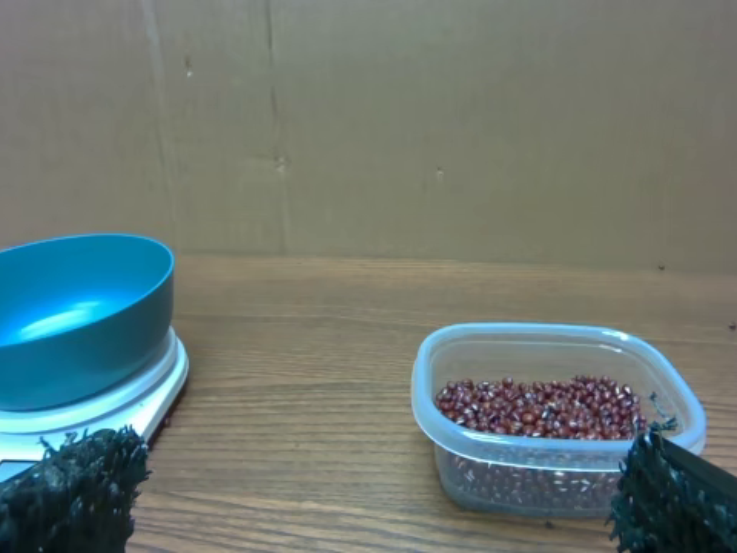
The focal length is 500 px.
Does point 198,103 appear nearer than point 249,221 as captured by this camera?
Yes

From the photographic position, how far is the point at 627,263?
60.0cm

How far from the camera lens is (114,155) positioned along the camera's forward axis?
0.625m

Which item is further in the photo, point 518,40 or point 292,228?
point 292,228

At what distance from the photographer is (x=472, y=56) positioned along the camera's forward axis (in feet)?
1.724

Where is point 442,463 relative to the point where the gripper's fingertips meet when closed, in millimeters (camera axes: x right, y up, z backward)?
(40, -73, -192)

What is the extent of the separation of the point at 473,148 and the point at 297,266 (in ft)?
0.830

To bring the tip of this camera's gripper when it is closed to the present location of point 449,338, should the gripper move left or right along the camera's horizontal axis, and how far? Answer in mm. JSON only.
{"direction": "right", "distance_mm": 52}

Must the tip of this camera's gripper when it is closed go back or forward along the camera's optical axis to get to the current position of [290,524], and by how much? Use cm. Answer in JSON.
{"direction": "forward", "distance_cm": 19.7}

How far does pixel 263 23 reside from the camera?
21.26 inches

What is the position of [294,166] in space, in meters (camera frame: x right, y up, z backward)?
(-0.089, 0.132, -0.603)

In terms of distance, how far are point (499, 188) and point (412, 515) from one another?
1.306 ft

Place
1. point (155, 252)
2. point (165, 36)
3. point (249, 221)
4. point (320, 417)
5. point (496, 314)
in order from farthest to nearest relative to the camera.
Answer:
point (249, 221) > point (165, 36) > point (496, 314) > point (155, 252) > point (320, 417)

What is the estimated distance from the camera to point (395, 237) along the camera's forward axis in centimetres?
62.4

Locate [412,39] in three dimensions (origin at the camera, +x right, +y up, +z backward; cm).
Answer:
(4.7, 25.2, -52.6)

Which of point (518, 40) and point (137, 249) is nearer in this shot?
point (137, 249)

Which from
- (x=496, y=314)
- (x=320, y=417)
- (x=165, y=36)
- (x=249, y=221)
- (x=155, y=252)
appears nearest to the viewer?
(x=320, y=417)

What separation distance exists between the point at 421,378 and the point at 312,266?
344mm

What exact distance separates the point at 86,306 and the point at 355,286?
264mm

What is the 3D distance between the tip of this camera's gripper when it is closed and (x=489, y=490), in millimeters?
209

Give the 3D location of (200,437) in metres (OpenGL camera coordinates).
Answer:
(-0.119, -0.114, -0.359)

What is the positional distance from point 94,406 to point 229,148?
361 millimetres

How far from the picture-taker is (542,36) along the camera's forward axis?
508 mm

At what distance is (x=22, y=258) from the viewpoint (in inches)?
15.97

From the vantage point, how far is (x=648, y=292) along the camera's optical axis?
1.766 feet

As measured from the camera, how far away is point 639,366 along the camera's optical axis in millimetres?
319

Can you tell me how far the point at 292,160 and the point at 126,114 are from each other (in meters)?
0.205
